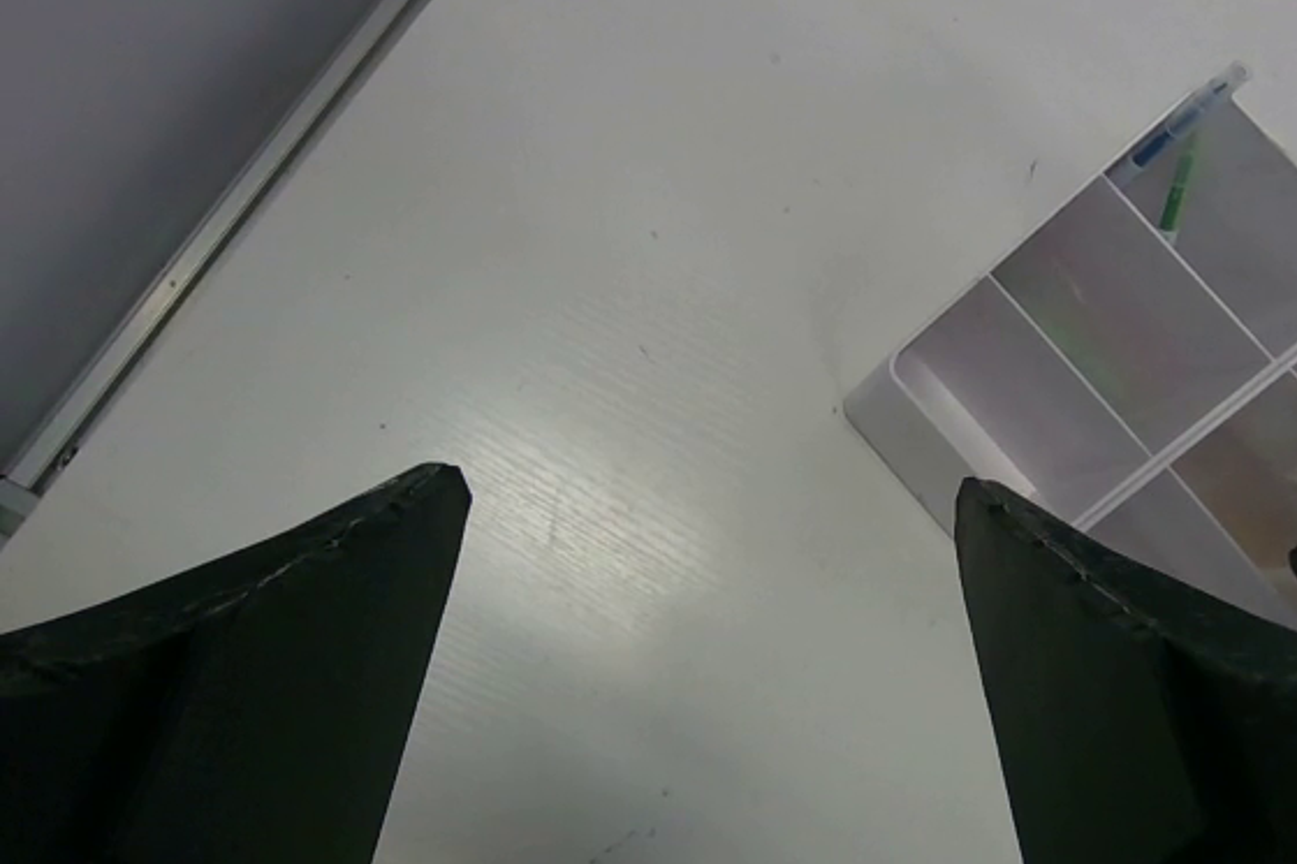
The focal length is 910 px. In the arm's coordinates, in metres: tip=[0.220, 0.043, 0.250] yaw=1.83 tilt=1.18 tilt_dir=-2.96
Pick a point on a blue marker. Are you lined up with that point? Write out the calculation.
Blue marker: pixel (1200, 103)
Where the gripper would land if lowered vertically: (621, 591)
Error right in the image: about 0.187 m
Error up in the image: about 0.164 m
Image right, in the arm's axes = (cos(yaw), sin(yaw)) = (cos(1.83), sin(1.83)) = (-0.256, 0.967)
Image up, in the arm's axes = (-sin(yaw), cos(yaw)) = (-0.967, -0.256)
Move = error right * image right + error up * image up = 0.187 * (-0.256, 0.967) + 0.164 * (-0.967, -0.256) = (-0.206, 0.139) m
New position = tip + move = (0.220, 0.043) + (-0.206, 0.139) = (0.014, 0.182) m
Distance to move = sqrt((-0.206)^2 + 0.139^2) = 0.249 m
Lined up (within 0.02 m)? 0.249 >= 0.02, so no
